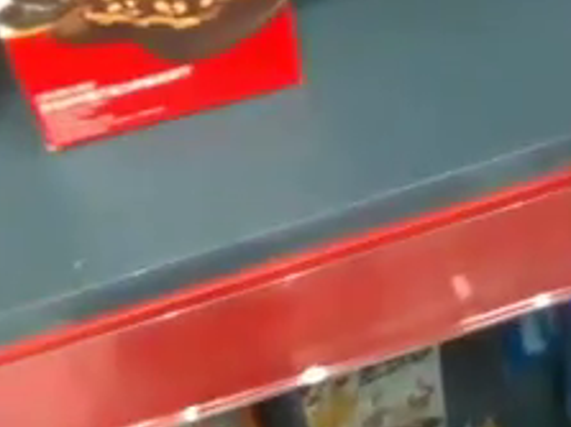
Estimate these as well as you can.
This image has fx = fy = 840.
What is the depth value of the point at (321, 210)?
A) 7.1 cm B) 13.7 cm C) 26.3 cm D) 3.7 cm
C)
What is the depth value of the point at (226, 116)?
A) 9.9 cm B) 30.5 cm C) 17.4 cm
B)
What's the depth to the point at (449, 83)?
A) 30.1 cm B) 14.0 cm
A)
